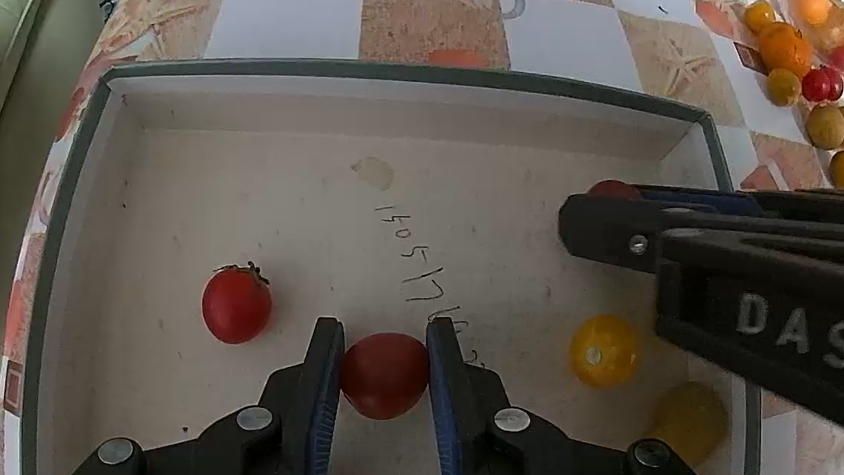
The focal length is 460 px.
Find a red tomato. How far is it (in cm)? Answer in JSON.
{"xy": [238, 301], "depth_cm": 11.8}
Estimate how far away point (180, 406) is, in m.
0.119
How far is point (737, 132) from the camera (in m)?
0.172
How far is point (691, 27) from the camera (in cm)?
19.6
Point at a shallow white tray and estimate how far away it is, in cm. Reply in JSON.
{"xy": [387, 197], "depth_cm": 14.6}
